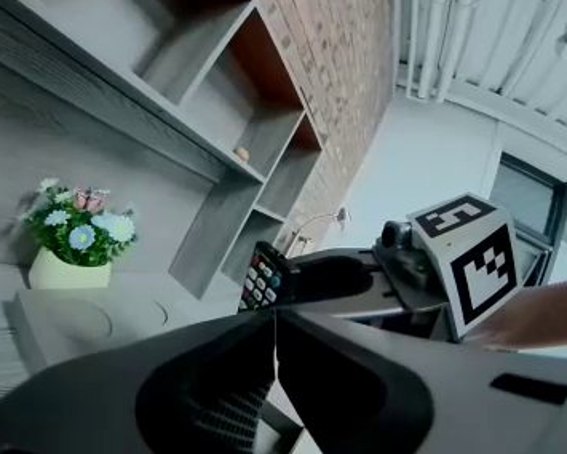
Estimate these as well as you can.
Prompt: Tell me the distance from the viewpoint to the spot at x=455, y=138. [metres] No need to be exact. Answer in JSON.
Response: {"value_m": 1.87}

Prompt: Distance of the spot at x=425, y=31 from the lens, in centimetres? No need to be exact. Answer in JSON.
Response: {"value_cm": 127}

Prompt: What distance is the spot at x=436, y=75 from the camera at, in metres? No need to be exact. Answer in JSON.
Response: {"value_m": 1.76}

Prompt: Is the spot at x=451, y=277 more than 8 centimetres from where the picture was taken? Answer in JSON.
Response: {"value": true}

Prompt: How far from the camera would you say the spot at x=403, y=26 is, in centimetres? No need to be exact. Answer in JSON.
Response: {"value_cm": 141}

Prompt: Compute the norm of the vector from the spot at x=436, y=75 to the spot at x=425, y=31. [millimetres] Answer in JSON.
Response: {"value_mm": 615}

